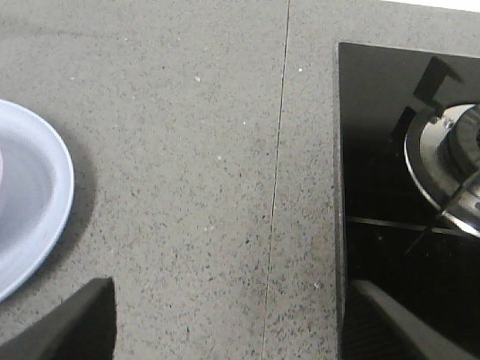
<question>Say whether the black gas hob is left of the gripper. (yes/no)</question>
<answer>no</answer>
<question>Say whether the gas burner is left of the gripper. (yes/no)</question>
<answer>no</answer>
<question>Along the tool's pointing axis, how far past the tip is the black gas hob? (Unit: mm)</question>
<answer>The black gas hob: 224 millimetres.</answer>
